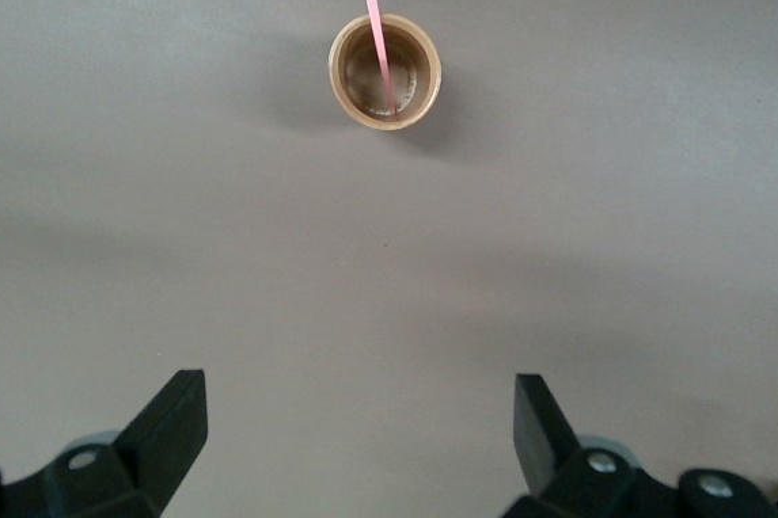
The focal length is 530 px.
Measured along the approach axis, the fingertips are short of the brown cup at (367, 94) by 34 centimeters.
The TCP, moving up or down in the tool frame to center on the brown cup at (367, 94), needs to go 11 centimeters up.
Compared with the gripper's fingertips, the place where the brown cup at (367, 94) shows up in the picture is higher.
